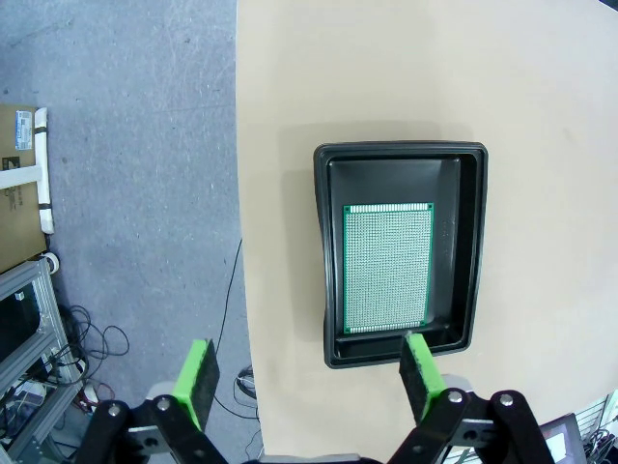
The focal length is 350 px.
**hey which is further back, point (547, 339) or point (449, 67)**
Point (547, 339)

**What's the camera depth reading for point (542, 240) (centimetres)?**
31.3 cm

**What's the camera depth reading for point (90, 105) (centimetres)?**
106.0 cm

